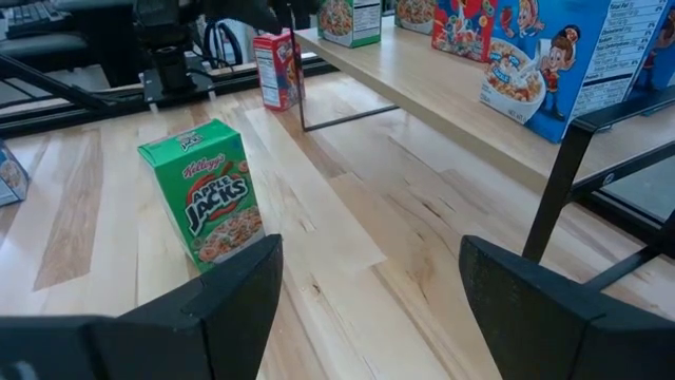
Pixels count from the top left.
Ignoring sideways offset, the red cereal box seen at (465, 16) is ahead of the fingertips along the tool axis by 10.0 inches.
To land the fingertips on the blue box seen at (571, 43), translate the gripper 4.1 inches right, 2.6 inches up and 3.6 inches forward.
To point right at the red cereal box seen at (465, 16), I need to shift 4.1 inches right and 3.9 inches up.
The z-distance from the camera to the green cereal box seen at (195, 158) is 10.4 inches.
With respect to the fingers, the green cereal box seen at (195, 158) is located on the left.
